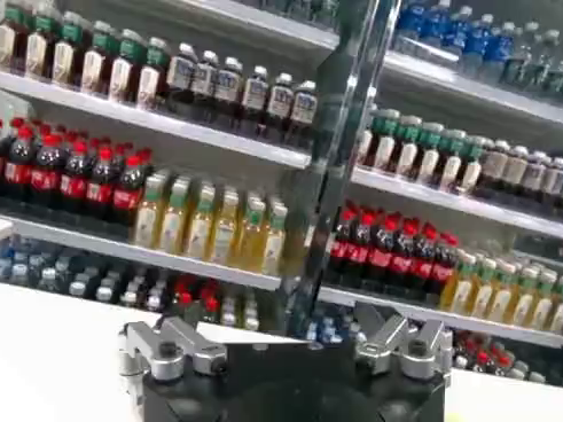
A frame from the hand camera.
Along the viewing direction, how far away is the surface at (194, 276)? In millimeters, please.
1177 mm
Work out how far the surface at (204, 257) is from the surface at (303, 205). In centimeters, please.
31.5 cm
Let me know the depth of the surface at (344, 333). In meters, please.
1.236 m
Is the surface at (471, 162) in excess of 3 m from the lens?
no
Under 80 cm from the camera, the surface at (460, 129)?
no
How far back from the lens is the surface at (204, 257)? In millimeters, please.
1066 mm
